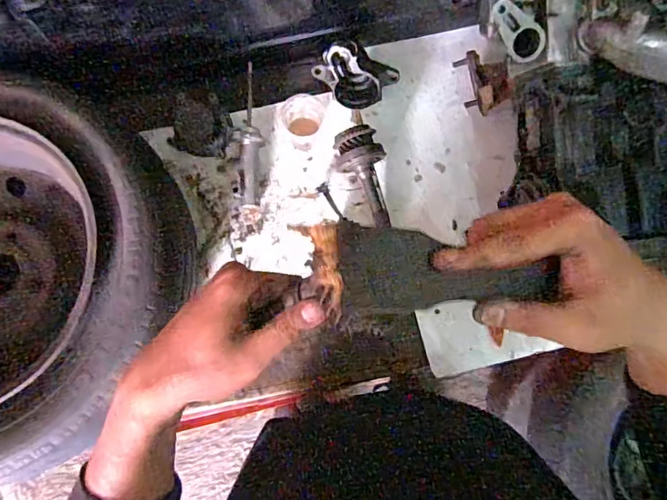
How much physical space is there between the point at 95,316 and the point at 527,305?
0.51 meters

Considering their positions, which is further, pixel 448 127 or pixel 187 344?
pixel 448 127

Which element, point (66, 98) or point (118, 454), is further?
point (66, 98)

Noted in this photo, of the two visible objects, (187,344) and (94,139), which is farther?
(94,139)

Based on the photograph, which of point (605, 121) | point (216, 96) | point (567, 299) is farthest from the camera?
point (216, 96)

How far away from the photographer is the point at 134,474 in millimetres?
316

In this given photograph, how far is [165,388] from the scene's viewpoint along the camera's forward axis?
315mm

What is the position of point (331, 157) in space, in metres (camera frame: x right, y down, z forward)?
(-0.004, -0.153, 0.823)

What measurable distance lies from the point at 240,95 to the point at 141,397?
599 millimetres

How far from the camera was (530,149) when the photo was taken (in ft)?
2.16

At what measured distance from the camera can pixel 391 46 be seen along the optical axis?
2.863 feet

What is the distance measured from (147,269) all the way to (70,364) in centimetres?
14.0

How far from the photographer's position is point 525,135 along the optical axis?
2.200 ft

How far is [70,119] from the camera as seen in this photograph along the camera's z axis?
0.65m

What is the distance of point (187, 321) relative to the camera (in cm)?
31.6

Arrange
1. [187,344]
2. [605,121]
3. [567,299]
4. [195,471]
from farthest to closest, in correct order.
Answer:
[195,471] → [605,121] → [187,344] → [567,299]

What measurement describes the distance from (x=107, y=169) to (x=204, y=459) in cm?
95.8

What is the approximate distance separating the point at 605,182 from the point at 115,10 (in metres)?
0.66

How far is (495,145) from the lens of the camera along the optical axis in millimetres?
829

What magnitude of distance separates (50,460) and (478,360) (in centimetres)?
56.9

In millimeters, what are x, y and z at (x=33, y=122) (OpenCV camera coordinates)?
(-390, -166, 649)

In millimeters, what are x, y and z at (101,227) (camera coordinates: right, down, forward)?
(-290, -28, 625)

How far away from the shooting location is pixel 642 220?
59.4cm
